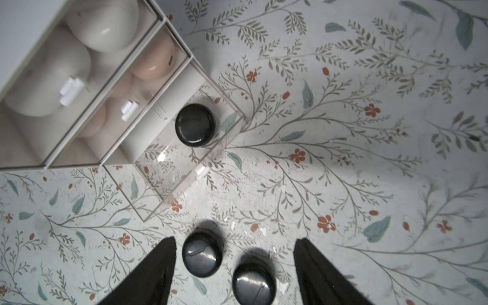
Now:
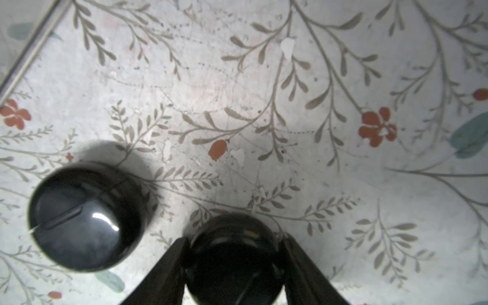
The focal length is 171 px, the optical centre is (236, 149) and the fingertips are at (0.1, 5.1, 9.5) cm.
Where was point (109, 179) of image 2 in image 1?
[212, 237]
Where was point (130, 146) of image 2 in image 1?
[218, 222]
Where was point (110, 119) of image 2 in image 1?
[211, 210]
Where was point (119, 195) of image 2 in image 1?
[216, 244]
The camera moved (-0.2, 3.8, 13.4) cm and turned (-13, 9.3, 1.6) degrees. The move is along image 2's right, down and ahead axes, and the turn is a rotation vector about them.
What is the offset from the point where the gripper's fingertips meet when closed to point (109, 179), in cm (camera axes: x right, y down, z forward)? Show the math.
In image 1: (212, 237)
Lens distortion: small
Corrected for the turn = (212, 237) rotated by (13, -9.3, -1.6) degrees = (188, 195)
Disparity in x = 188 - 109 = 79 px
Pixels from centre = 188 - 236 = -48 px
Depth = (focal length * move right - pixels from centre * move ahead) / disparity = (171 * (-0.2) - (-48) * 13.4) / 79 = (-34.2 - (-643.2)) / 79 = 609 / 79 = 7.7 cm
Right of the camera = (x - centre x) * depth / focal length = (109 - 236) * 7.7 / 171 = -5.7 cm
Down from the camera = (y - centre y) * depth / focal length = (179 - 149) * 7.7 / 171 = 1.4 cm
From the fingertips = (right, down, depth) - fingertips = (-5.7, 1.4, 7.7) - (0.1, 5.1, 9.5) = (-5.8, -3.7, -1.8) cm
Between the fingers? no
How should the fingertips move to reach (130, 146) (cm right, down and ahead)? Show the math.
In image 1: (218, 222)
Lens distortion: small
Corrected for the turn = (218, 222) rotated by (13, -9.3, -1.6) degrees = (193, 182)
Disparity in x = 193 - 130 = 63 px
Pixels from centre = 193 - 236 = -43 px
Depth = (focal length * move right - pixels from centre * move ahead) / disparity = (171 * (-0.2) - (-43) * 13.4) / 63 = (-34.2 - (-576.2)) / 63 = 542 / 63 = 8.6 cm
Right of the camera = (x - centre x) * depth / focal length = (130 - 236) * 8.6 / 171 = -5.3 cm
Down from the camera = (y - centre y) * depth / focal length = (146 - 149) * 8.6 / 171 = -0.2 cm
From the fingertips = (right, down, depth) - fingertips = (-5.3, -0.2, 8.6) - (0.1, 5.1, 9.5) = (-5.4, -5.3, -0.9) cm
Between the fingers? no
